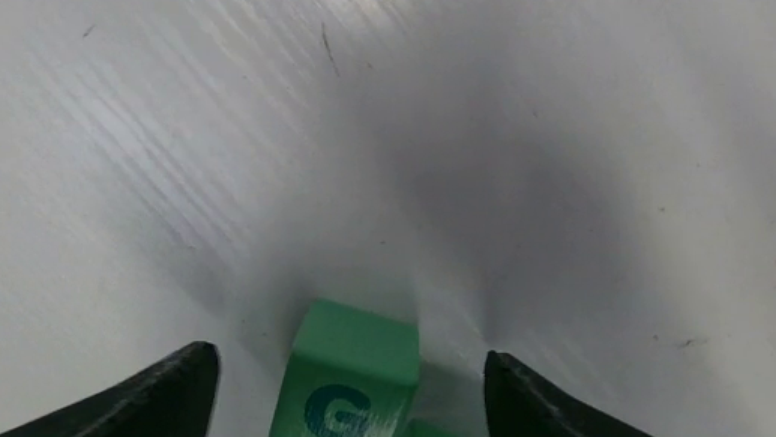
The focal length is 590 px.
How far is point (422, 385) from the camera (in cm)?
16.6
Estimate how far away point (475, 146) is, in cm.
14.1
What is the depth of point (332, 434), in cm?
13.8
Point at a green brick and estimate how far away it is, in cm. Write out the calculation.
Position in the image: (348, 386)
Edges: (285, 371), (409, 406)
Apparent size = sqrt((409 - 285)**2 + (406 - 371)**2) = 129 px
True size ~ 2.9 cm
Distance from the camera = focal length * true size / apparent size = 590 * 2.9 / 129 = 13.3 cm
